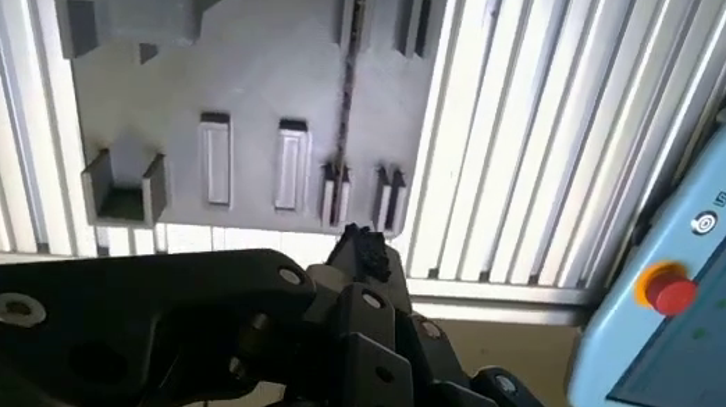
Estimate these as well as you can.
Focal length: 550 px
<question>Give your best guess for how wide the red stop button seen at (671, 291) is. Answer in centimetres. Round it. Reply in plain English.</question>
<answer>From the image, the width of the red stop button seen at (671, 291) is estimated at 3 cm.</answer>
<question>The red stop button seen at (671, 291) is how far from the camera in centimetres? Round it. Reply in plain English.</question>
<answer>In this image, the depth of the red stop button seen at (671, 291) is roughly 36 cm.</answer>
